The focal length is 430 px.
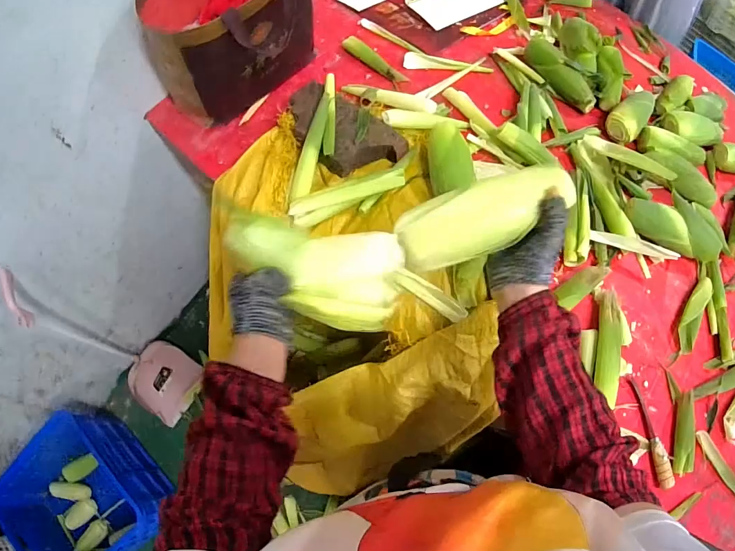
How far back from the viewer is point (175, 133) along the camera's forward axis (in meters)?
0.759

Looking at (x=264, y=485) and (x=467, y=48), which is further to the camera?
(x=467, y=48)

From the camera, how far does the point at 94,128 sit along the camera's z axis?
0.699 meters

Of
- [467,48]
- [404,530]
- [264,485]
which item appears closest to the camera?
[404,530]

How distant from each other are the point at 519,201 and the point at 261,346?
0.978 feet

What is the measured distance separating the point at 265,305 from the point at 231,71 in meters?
0.458

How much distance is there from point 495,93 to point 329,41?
389 mm

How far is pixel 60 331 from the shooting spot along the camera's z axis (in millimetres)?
974

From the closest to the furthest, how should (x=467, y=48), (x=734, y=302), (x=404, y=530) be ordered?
(x=404, y=530), (x=734, y=302), (x=467, y=48)

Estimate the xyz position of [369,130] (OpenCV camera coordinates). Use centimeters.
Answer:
(0.2, -24.0, 67.7)

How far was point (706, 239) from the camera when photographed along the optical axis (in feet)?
2.051

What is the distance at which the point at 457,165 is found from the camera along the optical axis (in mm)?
649

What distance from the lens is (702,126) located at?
722mm

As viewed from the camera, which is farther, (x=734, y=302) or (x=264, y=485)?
(x=734, y=302)

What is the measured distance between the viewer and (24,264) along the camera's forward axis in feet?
2.440

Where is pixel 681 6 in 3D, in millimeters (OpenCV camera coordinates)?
(1017, -830, 879)

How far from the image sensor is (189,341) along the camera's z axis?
1.498 metres

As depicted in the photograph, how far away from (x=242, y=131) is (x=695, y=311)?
2.971ft

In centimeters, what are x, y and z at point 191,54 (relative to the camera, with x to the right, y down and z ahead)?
(-28.2, -33.8, 56.1)

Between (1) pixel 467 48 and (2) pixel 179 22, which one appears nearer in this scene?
(2) pixel 179 22

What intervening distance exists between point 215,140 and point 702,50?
6.395ft

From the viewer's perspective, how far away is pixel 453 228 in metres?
0.427

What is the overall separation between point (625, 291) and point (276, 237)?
22.90 inches
